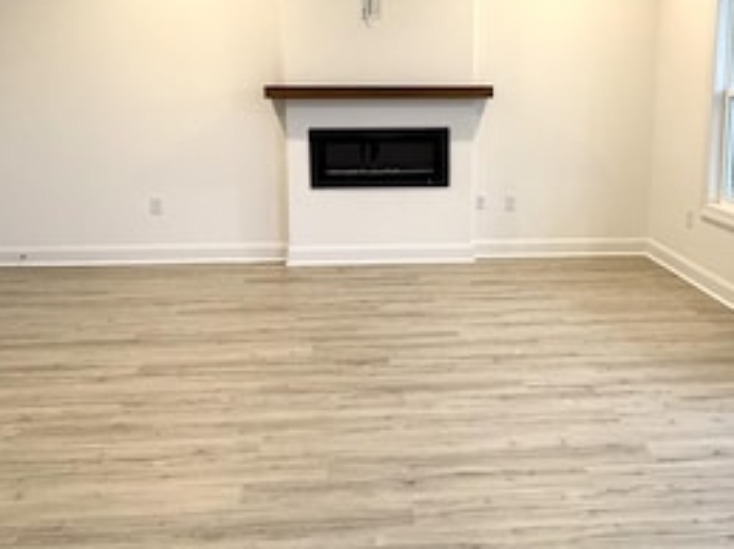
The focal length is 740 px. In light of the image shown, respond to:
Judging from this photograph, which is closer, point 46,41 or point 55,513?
point 55,513

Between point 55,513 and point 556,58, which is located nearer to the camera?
point 55,513

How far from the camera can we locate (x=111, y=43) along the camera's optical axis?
18.3 ft

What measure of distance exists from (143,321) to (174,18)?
239 cm

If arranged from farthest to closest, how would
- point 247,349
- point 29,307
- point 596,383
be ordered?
point 29,307, point 247,349, point 596,383

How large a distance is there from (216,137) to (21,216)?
1574 mm

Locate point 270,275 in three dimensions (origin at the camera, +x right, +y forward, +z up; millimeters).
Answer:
(-662, 5493, 22)

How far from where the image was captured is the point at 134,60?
5.61m

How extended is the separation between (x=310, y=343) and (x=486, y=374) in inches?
39.8

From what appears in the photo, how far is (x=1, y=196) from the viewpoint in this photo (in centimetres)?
586

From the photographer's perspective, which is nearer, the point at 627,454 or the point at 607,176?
the point at 627,454

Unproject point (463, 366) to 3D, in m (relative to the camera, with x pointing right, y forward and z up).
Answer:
(0.50, 3.66, -0.43)

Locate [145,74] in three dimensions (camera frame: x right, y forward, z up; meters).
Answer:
(-1.62, 5.64, 1.53)

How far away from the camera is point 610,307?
4.53 metres

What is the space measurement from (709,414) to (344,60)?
3.63 meters

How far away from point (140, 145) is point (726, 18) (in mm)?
4310

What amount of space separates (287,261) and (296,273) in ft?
0.99

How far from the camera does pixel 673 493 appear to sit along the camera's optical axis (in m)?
2.50

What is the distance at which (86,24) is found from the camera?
5.54m

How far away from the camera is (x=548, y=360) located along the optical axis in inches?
146

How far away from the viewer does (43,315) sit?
4730 millimetres

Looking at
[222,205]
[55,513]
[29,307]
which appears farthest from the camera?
[222,205]

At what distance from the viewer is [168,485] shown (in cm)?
275
